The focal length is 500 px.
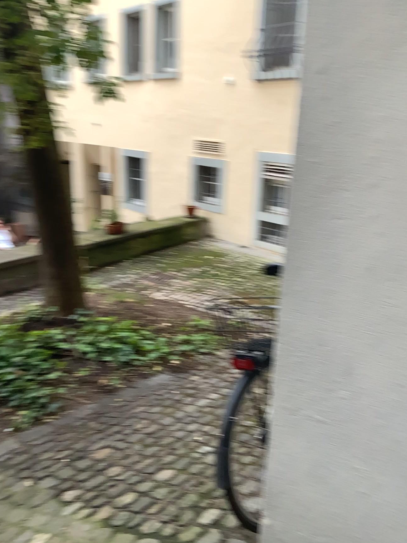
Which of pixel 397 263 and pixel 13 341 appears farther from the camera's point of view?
pixel 13 341

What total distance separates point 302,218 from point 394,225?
0.81ft

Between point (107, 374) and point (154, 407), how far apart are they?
23.8 inches

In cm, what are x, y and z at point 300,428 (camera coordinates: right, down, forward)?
(30, 49, 156)

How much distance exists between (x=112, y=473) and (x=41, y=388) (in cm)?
111

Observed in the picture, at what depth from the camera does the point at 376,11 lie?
1.19m

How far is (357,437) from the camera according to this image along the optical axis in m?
1.46

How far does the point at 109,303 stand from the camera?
15.9ft

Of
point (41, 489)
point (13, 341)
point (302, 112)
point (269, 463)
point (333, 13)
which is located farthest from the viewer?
point (13, 341)

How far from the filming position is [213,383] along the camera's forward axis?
3575mm

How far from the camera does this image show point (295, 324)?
150cm

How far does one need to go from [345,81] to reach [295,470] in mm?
1166

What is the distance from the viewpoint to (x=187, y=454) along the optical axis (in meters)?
2.61

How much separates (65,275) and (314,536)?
344cm

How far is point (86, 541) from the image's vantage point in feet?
6.60

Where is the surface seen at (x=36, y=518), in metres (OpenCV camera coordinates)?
(-0.72, 1.06, 2.15)

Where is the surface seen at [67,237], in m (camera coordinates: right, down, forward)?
(-1.21, -0.30, 4.47)

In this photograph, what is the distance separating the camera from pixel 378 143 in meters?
1.25

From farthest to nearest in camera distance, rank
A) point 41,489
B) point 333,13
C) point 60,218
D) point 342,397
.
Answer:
point 60,218
point 41,489
point 342,397
point 333,13

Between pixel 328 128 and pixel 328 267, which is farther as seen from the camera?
pixel 328 267

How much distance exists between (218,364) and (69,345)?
1163mm

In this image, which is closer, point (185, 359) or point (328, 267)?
point (328, 267)

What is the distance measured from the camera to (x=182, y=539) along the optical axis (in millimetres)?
2010
